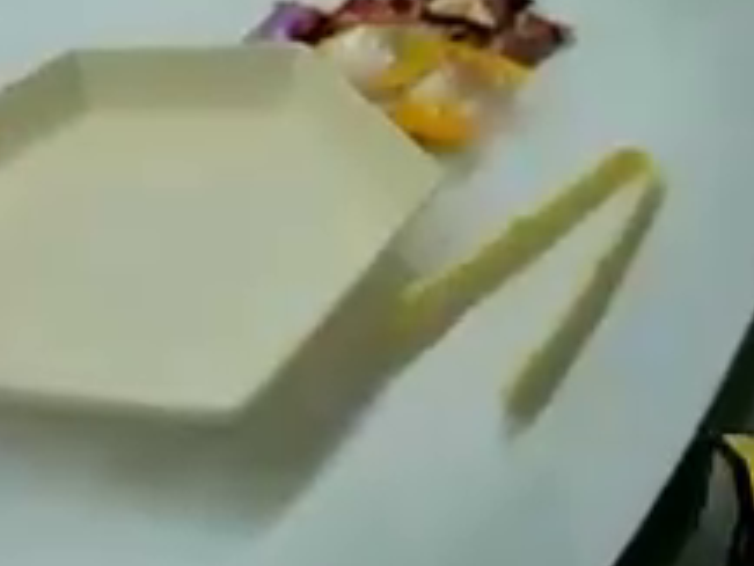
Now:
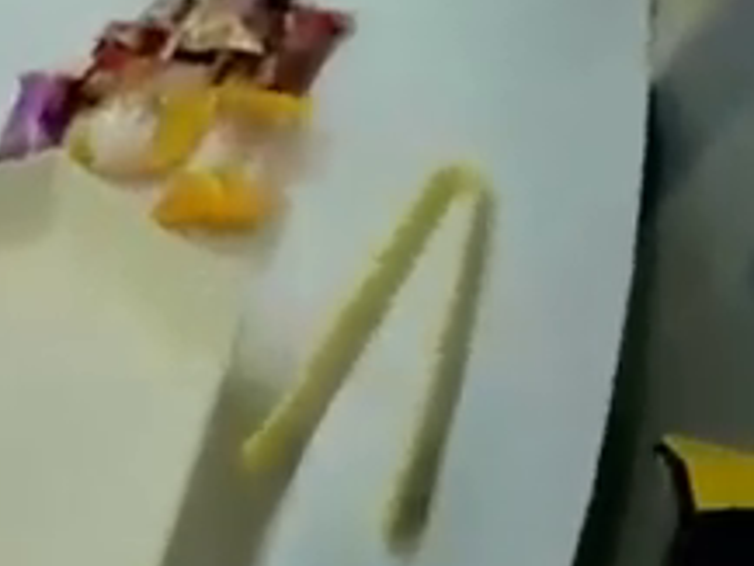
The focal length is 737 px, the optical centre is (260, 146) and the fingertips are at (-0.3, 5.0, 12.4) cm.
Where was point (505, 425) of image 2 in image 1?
[631, 355]
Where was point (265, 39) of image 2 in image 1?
[499, 21]
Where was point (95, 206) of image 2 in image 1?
[331, 89]
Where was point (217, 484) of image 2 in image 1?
[366, 316]
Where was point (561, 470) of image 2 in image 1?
[668, 411]
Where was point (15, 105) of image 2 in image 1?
[266, 20]
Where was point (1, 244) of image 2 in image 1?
[232, 107]
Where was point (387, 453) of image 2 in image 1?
[523, 344]
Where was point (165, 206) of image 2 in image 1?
[388, 114]
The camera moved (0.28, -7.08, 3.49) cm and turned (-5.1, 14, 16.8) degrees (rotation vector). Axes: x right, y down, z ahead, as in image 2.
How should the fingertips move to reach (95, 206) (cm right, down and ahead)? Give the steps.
In image 1: (331, 89)
Lens distortion: small
With the camera's turn undone = (331, 89) rotated by (5.1, -14, -16.8) degrees = (122, 30)
Disparity in y = 30 − 206 = -176 px
Pixels from centre = 30 − 146 = -116 px
Depth = (focal length × move down − pixels from centre × move ahead) ÷ disparity = (737 × (-7.08) − (-116) × 3.49) ÷ (-176) = (-5217.96 − (-404.84)) ÷ (-176) = -4813.12 ÷ (-176) = 27.3 cm
Right of the camera ≈ -6.3 cm
Down from the camera ≈ 2.3 cm
Offset = (right, down, depth) − fingertips = (-6.3, 2.3, 27.3) − (-0.3, 5.0, 12.4) = (-6.0, -2.7, 14.9) cm
Is that point where the fingertips would close? no
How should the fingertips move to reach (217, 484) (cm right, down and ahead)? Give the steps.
In image 1: (366, 316)
Lens distortion: too large to triangulate
Estimated depth ≈ 21.5 cm
Right of the camera ≈ -1.4 cm
Down from the camera ≈ 10.7 cm
Offset = (right, down, depth) − fingertips = (-1.4, 10.7, 21.5) − (-0.3, 5.0, 12.4) = (-1.1, 5.7, 9.1) cm
Is that point where the fingertips would close? no
